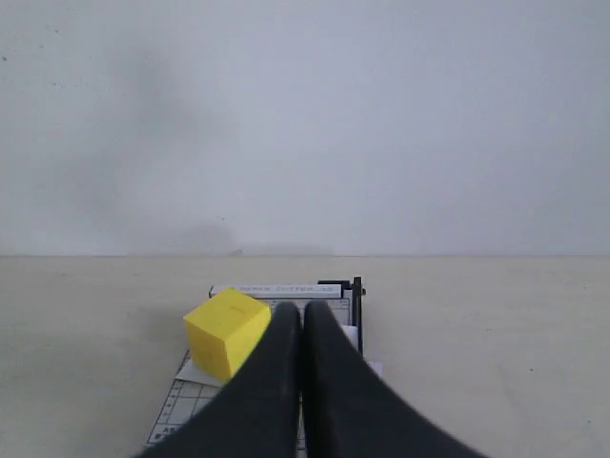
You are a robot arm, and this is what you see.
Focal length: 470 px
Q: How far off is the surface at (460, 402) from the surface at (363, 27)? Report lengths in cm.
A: Somewhere around 42.6 cm.
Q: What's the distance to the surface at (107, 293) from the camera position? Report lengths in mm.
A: The camera is 679 mm from the surface at (107, 293).
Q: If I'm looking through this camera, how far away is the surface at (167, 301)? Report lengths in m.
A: I'd say 0.650 m.
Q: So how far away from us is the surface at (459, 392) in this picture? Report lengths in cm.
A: Somewhere near 47.1 cm.
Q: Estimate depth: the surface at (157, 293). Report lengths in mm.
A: Looks like 668 mm.
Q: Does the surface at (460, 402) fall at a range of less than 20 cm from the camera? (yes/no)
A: No
